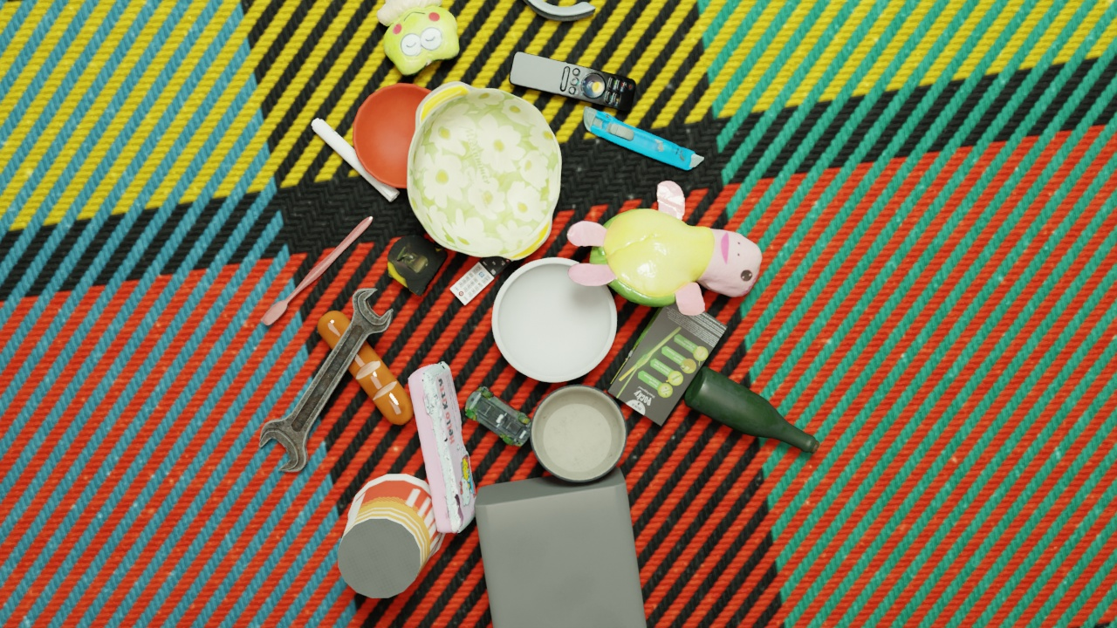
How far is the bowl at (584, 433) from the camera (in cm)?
97.3
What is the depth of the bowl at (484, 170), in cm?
93.1
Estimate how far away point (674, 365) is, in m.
0.980
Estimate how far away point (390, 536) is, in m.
0.894
